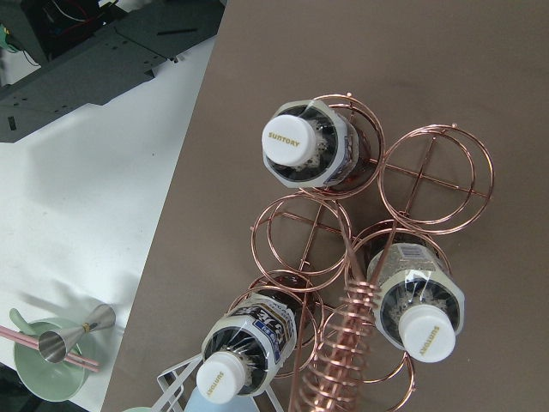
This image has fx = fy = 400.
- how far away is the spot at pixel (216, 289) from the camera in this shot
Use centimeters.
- Approximately 49.6 cm.
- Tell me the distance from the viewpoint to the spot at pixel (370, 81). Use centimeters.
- Approximately 42.6 cm.
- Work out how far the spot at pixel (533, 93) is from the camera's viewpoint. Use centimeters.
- Approximately 39.3 cm.
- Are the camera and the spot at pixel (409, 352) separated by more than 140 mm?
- Yes.
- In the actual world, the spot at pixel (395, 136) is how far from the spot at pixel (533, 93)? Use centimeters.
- Approximately 13.6 cm.
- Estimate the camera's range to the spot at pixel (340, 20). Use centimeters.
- Approximately 42.5 cm.
